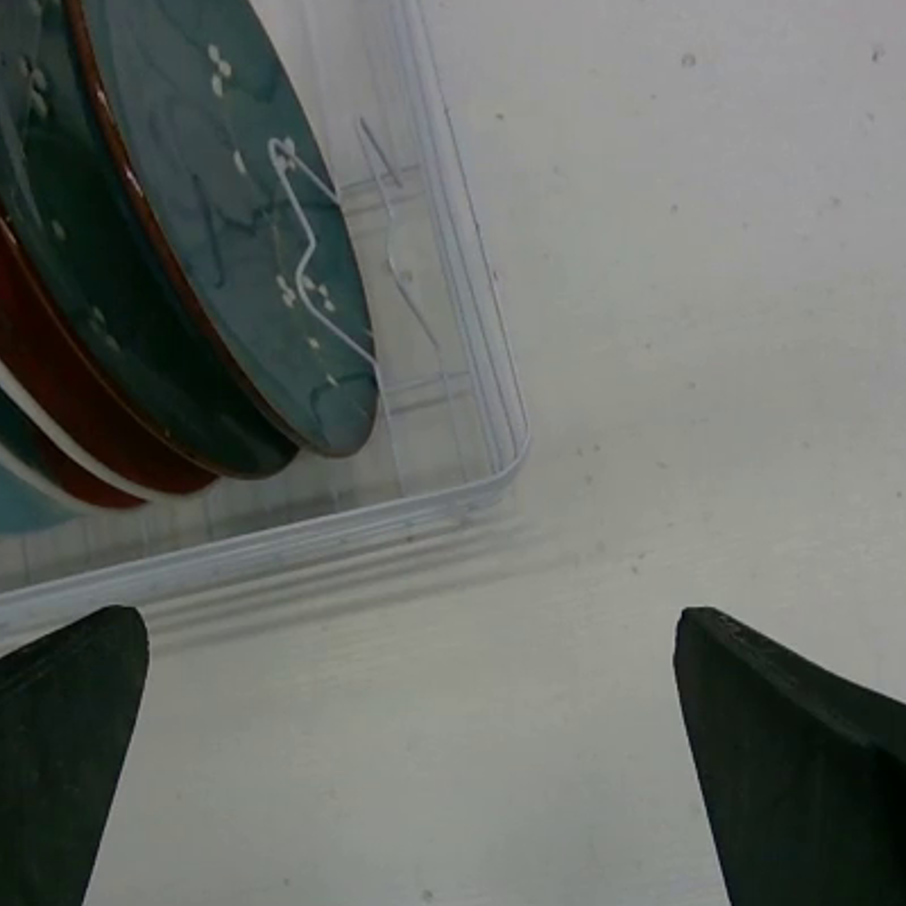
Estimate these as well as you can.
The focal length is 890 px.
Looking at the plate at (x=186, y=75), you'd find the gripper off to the right in this shot.
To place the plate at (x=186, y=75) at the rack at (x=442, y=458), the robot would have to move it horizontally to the right in the image.
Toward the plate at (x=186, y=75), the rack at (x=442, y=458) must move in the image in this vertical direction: up.
